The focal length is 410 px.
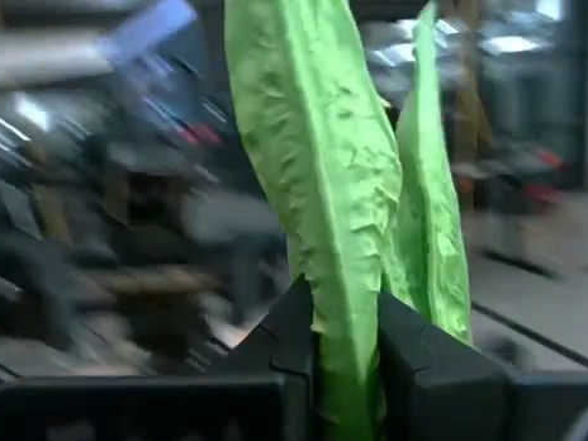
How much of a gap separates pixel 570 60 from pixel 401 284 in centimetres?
510.8

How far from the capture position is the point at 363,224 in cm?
8.5

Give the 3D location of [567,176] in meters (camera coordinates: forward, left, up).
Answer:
(4.273, -2.886, 0.462)

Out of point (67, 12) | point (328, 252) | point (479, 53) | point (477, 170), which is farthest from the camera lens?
point (479, 53)

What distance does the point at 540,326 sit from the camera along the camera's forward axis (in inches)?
84.36

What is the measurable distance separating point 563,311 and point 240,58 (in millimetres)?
2716

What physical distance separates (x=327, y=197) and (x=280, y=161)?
0.043ft

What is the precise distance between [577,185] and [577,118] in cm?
71.1

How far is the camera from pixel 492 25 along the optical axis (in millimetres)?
3798

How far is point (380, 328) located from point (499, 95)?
4522 mm

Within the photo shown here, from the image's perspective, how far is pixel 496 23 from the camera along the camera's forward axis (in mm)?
3807

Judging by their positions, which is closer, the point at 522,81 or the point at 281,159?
the point at 281,159

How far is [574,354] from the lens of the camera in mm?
1880

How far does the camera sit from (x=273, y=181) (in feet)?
0.29

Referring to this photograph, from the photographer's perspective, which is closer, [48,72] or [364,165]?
[364,165]

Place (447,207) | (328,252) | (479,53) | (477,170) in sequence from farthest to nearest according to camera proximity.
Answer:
1. (479,53)
2. (477,170)
3. (447,207)
4. (328,252)

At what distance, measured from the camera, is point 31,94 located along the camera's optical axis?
10.008ft

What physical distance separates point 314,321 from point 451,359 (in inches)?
0.98

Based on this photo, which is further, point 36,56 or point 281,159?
point 36,56

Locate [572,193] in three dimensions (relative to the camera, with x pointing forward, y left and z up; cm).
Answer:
(440.1, -302.8, 29.7)

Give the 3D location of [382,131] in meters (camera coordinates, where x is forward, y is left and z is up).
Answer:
(0.095, -0.020, 0.021)

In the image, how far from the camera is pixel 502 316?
2.30 meters

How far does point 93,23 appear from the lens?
3.07 m
